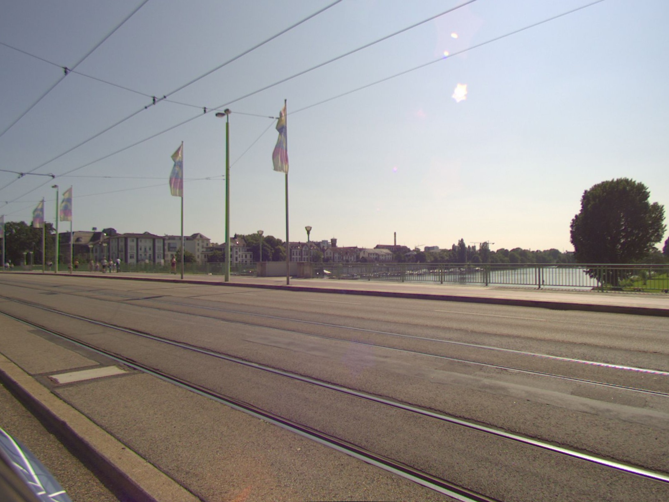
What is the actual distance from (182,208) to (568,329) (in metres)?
28.1

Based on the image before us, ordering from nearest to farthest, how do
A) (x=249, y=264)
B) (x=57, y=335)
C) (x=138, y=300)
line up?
(x=57, y=335), (x=138, y=300), (x=249, y=264)

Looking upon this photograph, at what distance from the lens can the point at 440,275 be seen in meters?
21.4

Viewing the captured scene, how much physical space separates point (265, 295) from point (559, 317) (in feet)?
40.6

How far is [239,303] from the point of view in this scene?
14.8 meters

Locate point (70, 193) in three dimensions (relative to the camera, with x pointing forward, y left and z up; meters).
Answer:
(49.62, 30.35, 6.40)

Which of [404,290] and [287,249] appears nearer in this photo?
[404,290]

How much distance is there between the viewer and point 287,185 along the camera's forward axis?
2292cm

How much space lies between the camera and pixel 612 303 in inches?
480

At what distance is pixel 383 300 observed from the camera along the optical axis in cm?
1596

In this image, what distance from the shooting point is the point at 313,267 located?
28106 mm

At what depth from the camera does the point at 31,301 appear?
1536 cm

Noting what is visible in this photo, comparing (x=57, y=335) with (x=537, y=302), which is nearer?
(x=57, y=335)

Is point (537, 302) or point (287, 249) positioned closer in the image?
point (537, 302)

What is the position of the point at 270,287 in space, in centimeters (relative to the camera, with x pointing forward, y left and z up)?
(2286, 347, -191)

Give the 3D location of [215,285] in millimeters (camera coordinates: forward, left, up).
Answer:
(26700, 7498, -2108)

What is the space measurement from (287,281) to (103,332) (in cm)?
1898

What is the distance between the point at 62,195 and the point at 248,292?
39531mm

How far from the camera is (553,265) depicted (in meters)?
17.7

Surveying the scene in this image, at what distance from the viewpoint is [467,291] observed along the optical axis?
1719 cm

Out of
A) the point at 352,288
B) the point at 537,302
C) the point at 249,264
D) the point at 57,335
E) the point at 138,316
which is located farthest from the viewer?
the point at 249,264

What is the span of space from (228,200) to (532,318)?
69.2 ft

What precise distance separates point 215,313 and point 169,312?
1.53 m
